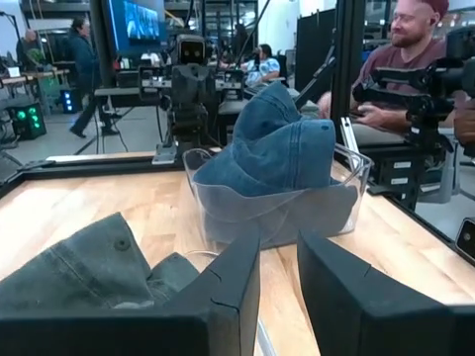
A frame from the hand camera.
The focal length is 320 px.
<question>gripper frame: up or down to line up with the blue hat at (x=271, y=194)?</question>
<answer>Down.</answer>
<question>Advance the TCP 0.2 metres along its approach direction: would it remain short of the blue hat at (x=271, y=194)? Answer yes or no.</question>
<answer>Yes.</answer>
